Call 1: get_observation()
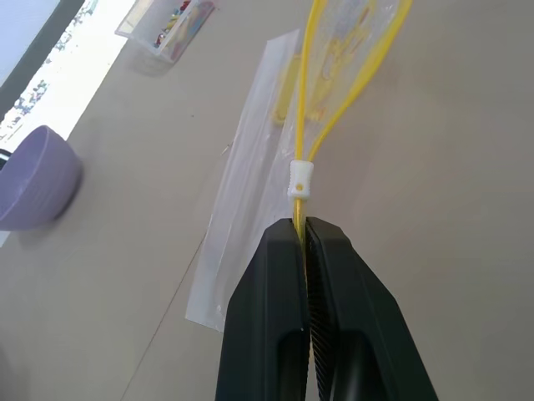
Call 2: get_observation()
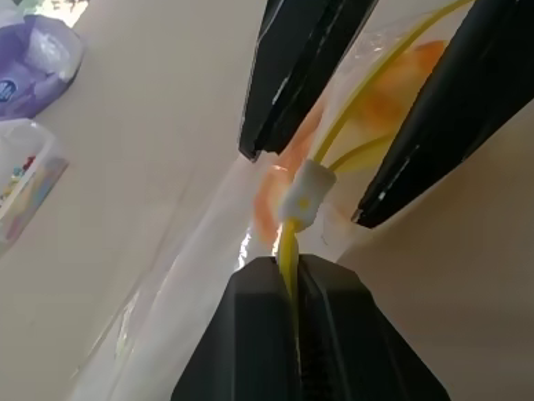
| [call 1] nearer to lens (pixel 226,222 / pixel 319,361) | pixel 319,361 |
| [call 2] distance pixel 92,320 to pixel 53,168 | 18.0 cm |
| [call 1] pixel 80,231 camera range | 32.6 cm |
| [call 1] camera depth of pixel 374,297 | 6.4 cm |
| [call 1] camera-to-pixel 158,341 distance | 20.3 cm |
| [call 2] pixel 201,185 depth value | 27.5 cm |
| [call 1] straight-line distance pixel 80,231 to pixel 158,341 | 18.0 cm |
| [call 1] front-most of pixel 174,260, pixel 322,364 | pixel 322,364 |
